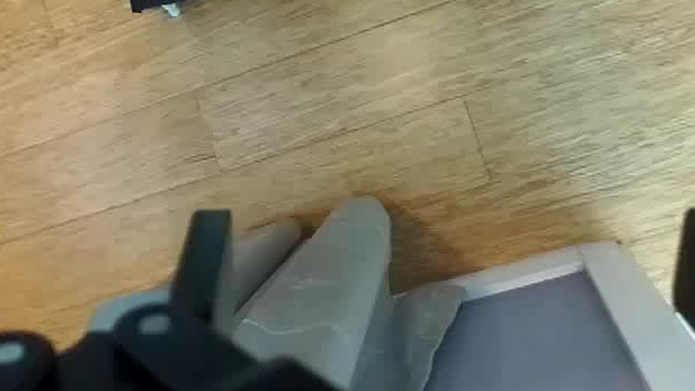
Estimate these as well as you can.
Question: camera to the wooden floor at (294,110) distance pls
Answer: About 1.122 m.

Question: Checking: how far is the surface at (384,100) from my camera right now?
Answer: The depth is 1.102 m.

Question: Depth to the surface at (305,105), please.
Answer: 1.119 m, roughly.

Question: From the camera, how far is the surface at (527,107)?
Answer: 1.077 m, roughly.

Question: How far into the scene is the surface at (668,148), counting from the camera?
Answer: 1.058 m from the camera.

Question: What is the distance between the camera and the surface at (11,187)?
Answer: Looks like 1.200 m.

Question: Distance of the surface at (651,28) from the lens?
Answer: The camera is 1.038 m from the surface at (651,28).

